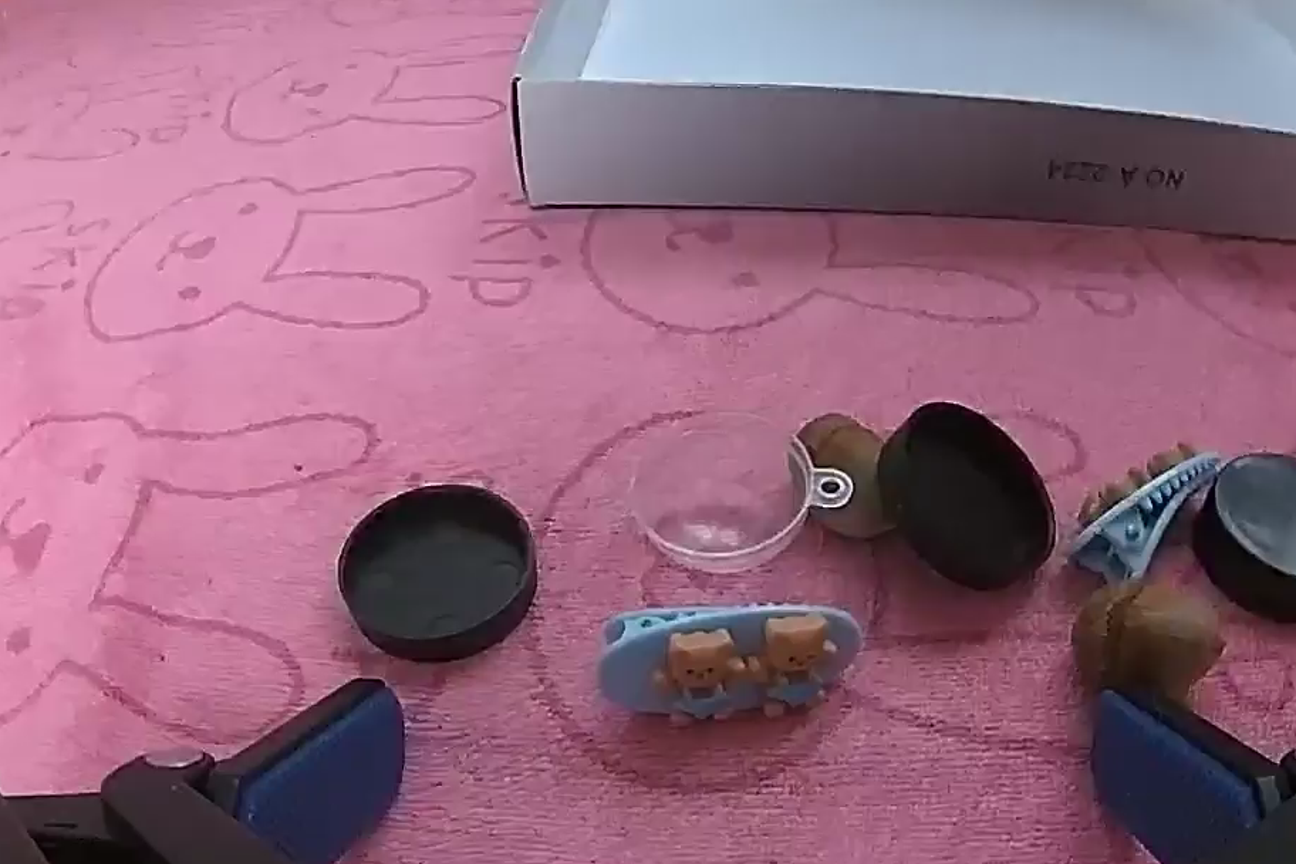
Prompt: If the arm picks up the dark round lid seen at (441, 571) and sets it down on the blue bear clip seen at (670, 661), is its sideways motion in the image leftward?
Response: No.

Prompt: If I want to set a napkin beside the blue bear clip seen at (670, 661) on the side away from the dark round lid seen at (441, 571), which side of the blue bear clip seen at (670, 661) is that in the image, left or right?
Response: Right.

